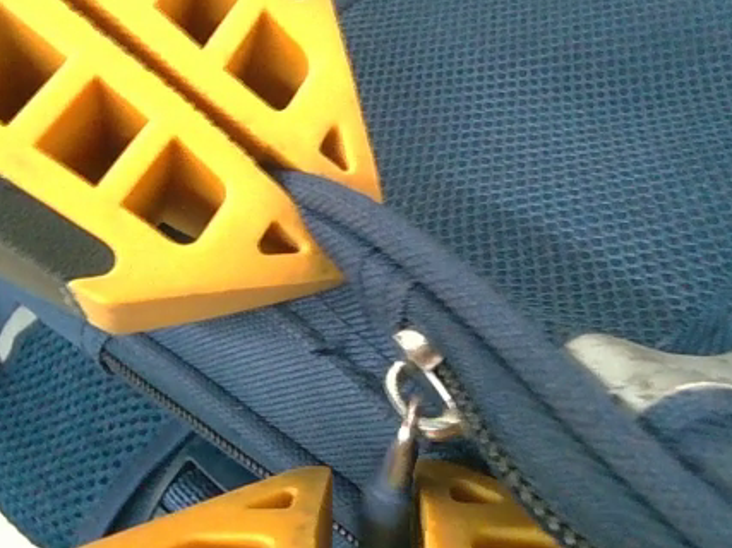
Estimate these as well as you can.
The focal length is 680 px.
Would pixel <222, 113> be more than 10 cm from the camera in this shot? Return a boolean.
false
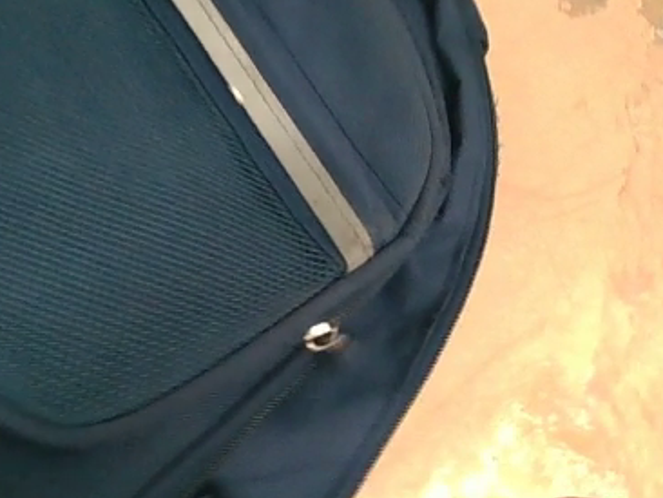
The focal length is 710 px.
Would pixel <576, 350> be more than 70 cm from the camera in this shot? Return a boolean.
false
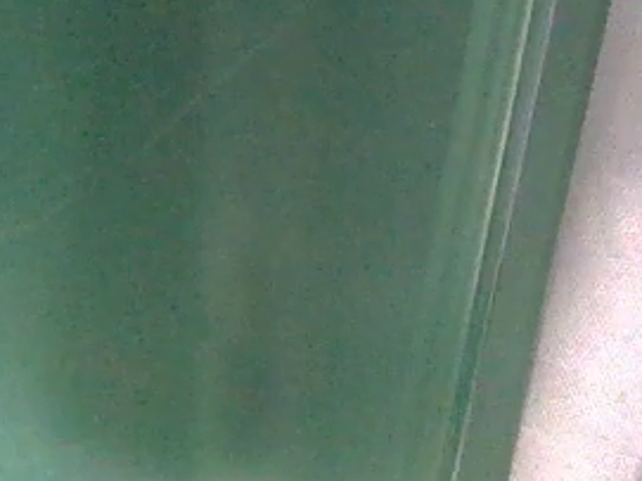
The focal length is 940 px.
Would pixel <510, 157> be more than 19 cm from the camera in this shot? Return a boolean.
false
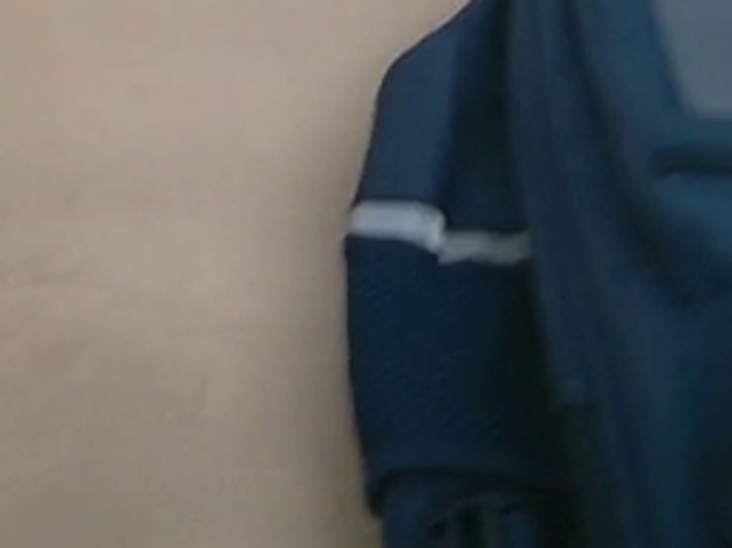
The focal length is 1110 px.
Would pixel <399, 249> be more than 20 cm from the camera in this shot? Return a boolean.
true
